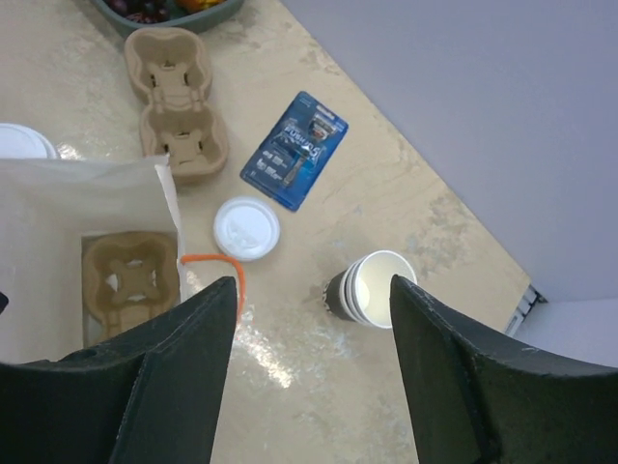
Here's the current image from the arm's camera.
I need to know whether the orange handle located at x=209, y=258 is less than 900 millimetres from the hand's fingertips.
(1) No
(2) Yes
(2) Yes
Camera view: the white lid located at x=247, y=229 left or right of the gripper?
(1) left
(2) right
(1) left
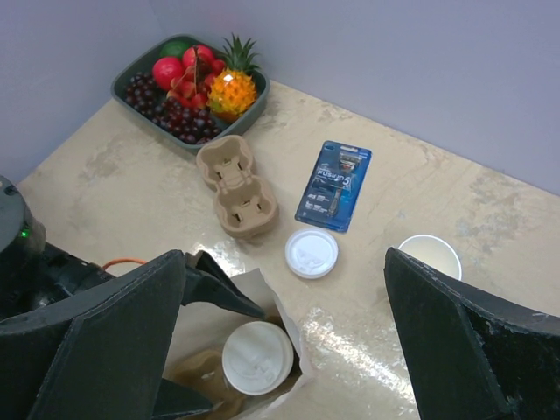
I need to know whether the white lid located at x=257, y=358 is less than 430 millimetres from the hand's fingertips.
(1) Yes
(2) No
(1) Yes
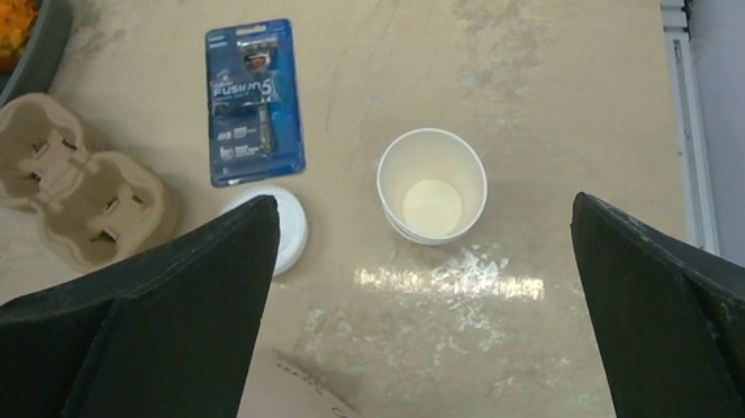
I need to know whether the white lid located at x=292, y=214 is less than 600 millimetres from the hand's fingertips.
(1) No
(2) Yes
(2) Yes
